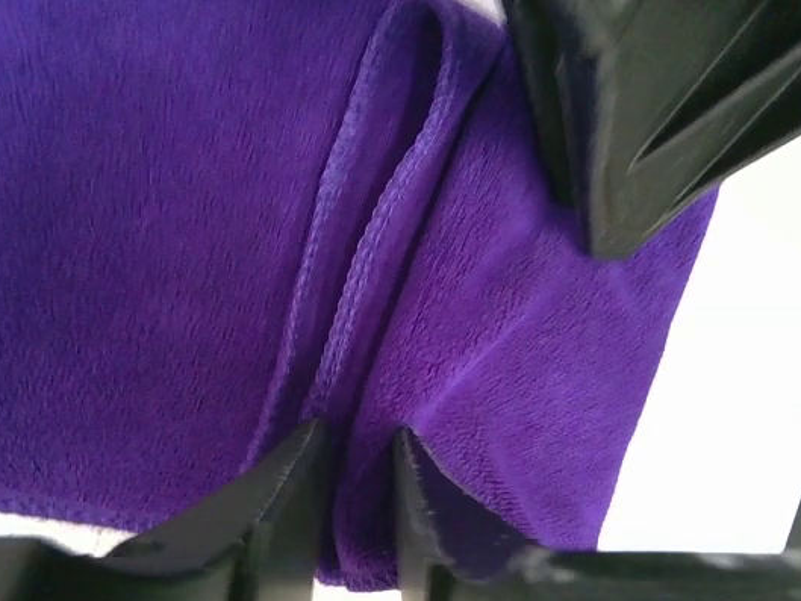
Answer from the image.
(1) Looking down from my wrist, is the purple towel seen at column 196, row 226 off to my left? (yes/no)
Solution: yes
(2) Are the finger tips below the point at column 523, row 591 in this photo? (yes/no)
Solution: no
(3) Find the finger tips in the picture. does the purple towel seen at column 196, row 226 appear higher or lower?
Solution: higher
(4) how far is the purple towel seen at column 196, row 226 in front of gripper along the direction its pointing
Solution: 32 millimetres
